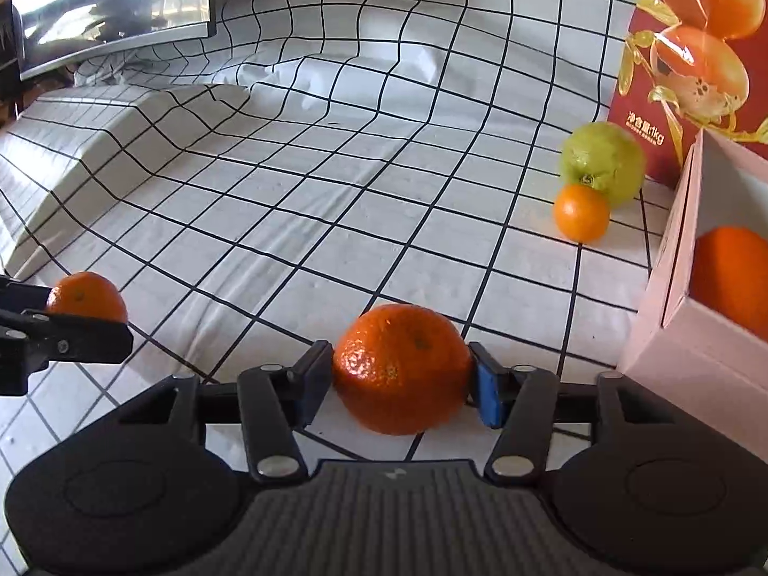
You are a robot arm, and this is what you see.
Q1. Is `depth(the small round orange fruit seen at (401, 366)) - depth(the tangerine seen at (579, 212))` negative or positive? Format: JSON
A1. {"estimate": "negative"}

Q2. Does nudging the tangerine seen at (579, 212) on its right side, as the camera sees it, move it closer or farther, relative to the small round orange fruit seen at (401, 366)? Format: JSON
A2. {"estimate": "closer"}

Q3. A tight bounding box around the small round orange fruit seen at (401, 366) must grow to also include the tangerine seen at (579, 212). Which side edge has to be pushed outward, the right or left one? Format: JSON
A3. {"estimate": "right"}

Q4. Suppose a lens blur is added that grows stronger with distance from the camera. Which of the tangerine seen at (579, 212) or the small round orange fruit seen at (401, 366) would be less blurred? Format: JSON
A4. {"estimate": "the small round orange fruit"}

